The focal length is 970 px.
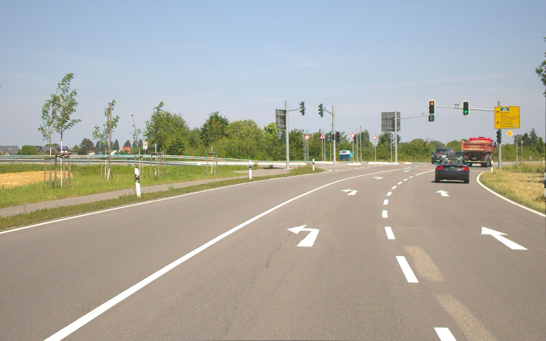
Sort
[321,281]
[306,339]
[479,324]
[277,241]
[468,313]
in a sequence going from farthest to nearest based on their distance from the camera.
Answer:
1. [277,241]
2. [321,281]
3. [468,313]
4. [479,324]
5. [306,339]

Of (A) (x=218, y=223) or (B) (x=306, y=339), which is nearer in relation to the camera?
(B) (x=306, y=339)

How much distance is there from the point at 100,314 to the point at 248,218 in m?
13.2

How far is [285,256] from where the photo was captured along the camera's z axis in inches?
567

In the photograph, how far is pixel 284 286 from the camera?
36.5 feet

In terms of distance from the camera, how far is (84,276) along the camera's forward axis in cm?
1178

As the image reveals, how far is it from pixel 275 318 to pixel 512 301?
108 inches

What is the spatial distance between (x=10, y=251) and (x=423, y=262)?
6146 mm

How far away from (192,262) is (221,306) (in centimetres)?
380

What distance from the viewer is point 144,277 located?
464 inches

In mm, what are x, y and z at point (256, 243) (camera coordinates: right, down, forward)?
(-241, 1284, 16578)

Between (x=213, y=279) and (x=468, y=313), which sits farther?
(x=213, y=279)

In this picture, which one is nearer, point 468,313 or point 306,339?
point 306,339

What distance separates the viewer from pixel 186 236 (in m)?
17.6

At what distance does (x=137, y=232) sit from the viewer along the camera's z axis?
18.2 meters

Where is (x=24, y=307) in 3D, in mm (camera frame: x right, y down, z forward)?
(-2376, 1340, 9390)

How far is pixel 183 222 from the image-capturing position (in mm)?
20947

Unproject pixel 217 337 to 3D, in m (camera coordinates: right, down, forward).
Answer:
(-0.44, 1.41, 8.07)

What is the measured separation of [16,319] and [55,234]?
30.3 ft

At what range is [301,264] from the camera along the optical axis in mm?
13336

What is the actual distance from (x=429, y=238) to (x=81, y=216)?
28.3ft

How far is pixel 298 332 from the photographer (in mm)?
8367

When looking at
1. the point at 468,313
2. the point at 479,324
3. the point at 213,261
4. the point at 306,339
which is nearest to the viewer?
the point at 306,339
